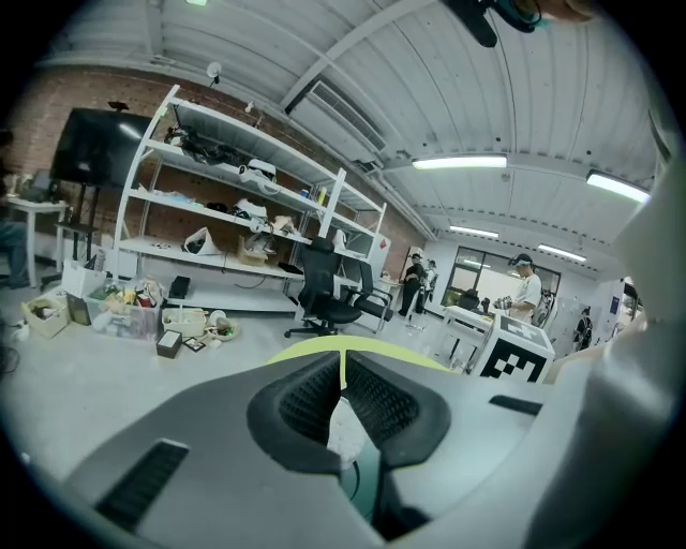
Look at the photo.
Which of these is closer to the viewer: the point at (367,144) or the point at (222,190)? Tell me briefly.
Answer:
It looks like the point at (222,190) is nearer.
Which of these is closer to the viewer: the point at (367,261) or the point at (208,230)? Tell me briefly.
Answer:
It looks like the point at (208,230) is nearer.
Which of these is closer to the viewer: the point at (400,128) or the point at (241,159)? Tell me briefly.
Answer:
It looks like the point at (241,159) is nearer.
